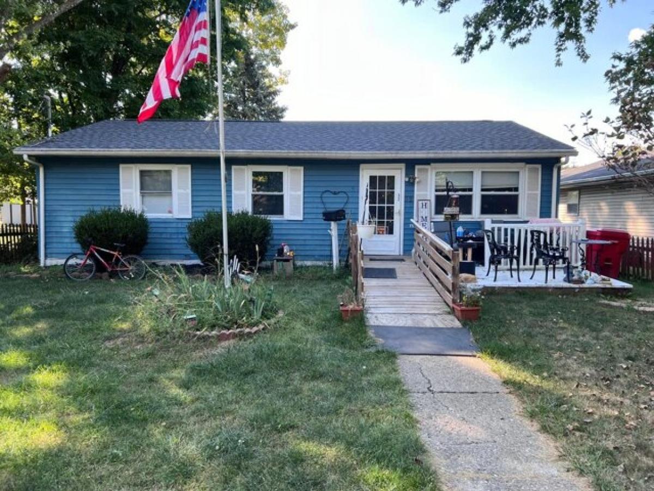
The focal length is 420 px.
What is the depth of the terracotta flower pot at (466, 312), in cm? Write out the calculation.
Edge pixels: (452, 310), (480, 313)
Real size ≈ 33.8 cm
Size in pixels = sqrt((480 - 452)^2 + (313 - 310)^2) = 28 px
Depth = focal length * real size / size in pixels = 420 * 33.8 / 28 = 507.0 cm
